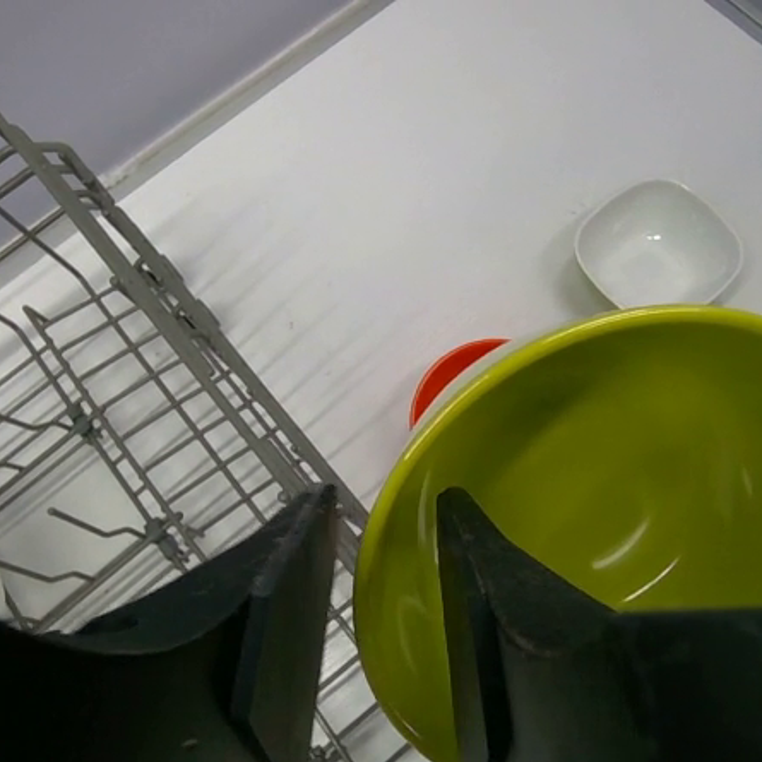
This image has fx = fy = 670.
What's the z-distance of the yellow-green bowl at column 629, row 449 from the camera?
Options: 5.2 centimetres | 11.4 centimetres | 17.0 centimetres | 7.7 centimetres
17.0 centimetres
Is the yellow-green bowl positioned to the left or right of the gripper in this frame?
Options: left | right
right
